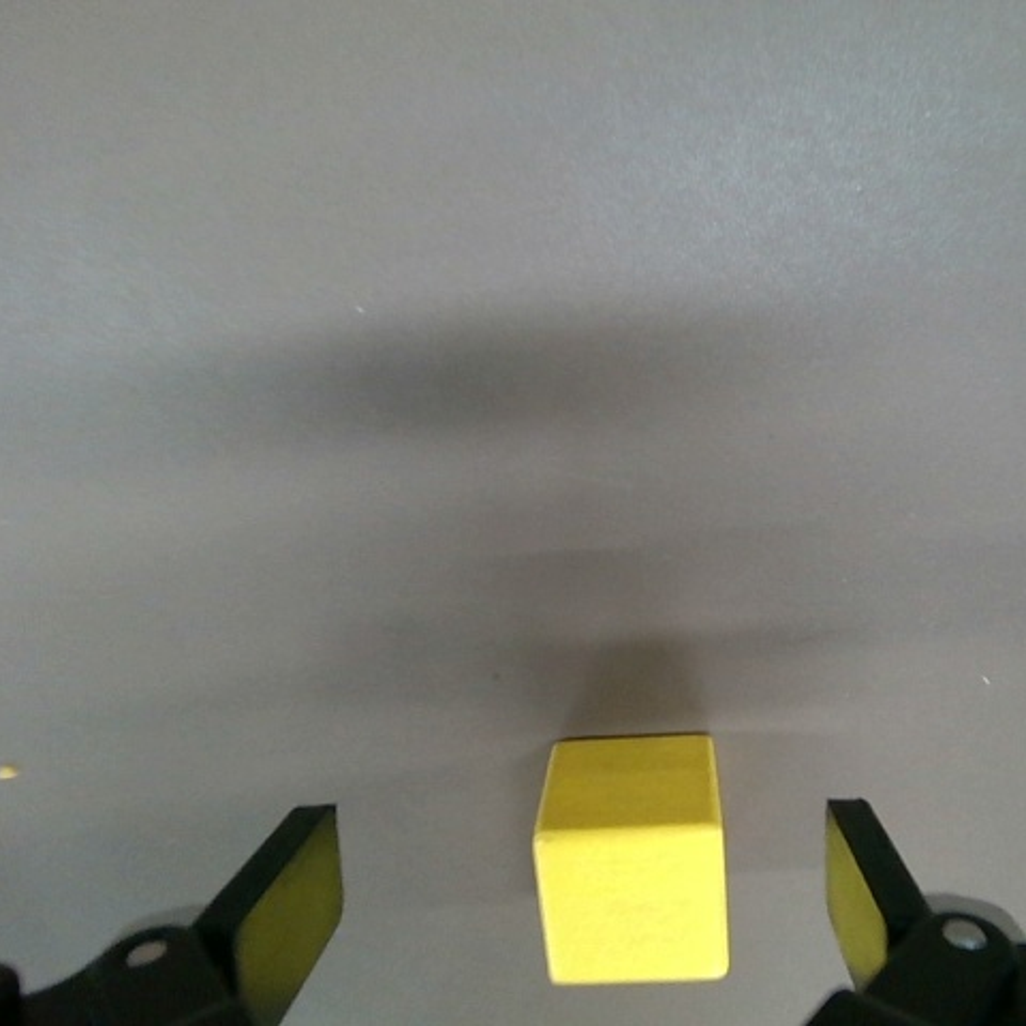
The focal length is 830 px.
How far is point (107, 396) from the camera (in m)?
0.23
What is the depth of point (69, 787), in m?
0.27
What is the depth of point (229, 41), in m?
0.21
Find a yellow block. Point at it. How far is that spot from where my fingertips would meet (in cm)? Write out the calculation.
Where the fingertips would meet: pixel (583, 817), depth ≈ 16.4 cm
Yellow block: pixel (629, 817), depth ≈ 22.3 cm
Ahead = object depth - fingertip depth = 22.3 - 16.4 = 5.9 cm
Right of the fingertips ≈ 0.9 cm
Down from the fingertips ≈ 2.2 cm
Distance = √(ahead² + right² + down²) = √(5.9² + 0.9² + 2.2²) = 6.4 cm
